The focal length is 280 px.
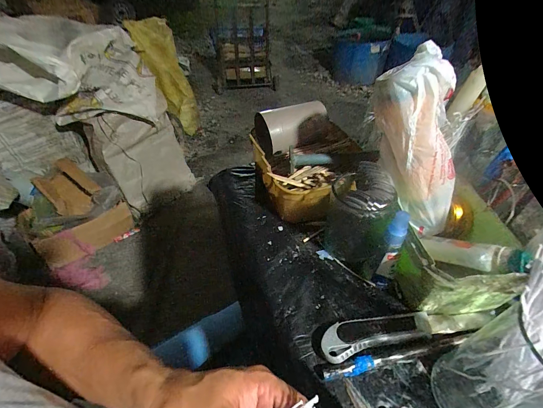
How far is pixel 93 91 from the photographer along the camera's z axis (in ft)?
4.648

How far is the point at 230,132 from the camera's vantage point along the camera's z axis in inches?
99.48

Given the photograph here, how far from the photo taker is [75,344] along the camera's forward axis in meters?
0.294

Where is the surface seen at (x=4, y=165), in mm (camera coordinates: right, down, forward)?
(-1480, -216, 1542)

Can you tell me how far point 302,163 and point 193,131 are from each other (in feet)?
7.691

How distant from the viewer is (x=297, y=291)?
1.088 ft

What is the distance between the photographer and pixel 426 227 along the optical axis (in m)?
0.363

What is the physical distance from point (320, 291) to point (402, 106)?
22.5cm

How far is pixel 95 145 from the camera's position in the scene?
4.462ft

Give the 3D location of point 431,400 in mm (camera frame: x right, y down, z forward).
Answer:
(147, 181, 256)

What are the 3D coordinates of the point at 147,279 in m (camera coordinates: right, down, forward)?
(-0.547, 0.333, 1.222)

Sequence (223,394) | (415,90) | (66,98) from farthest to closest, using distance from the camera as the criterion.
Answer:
1. (66,98)
2. (415,90)
3. (223,394)

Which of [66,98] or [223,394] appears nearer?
[223,394]

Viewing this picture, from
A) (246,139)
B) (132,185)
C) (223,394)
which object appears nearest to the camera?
(223,394)

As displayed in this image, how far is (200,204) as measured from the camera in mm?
1540

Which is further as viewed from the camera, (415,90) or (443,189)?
(443,189)

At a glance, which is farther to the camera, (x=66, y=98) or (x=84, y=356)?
(x=66, y=98)

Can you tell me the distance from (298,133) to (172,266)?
1.040 meters

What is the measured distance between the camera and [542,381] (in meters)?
0.224

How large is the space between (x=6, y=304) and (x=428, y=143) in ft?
1.563

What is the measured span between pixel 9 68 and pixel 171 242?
1.103 meters

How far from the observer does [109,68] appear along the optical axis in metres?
1.477

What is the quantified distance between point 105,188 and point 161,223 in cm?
30.9
